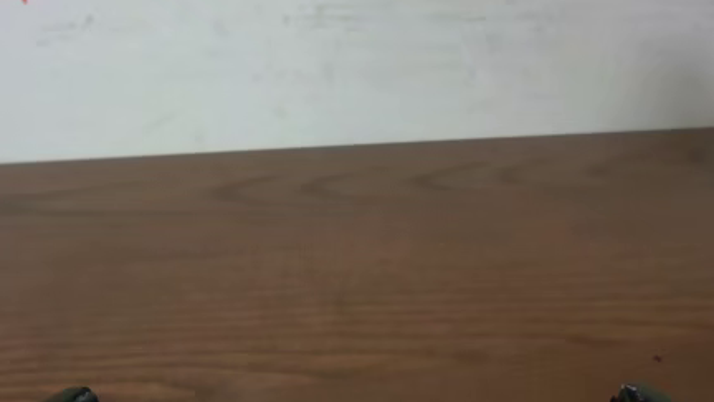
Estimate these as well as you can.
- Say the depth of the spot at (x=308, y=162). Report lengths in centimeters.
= 58.3
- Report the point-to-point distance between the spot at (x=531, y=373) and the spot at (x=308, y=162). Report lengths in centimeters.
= 33.7
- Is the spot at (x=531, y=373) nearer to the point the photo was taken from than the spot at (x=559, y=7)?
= yes
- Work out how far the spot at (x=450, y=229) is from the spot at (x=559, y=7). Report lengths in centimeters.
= 30.2
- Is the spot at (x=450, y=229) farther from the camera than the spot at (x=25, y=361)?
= yes
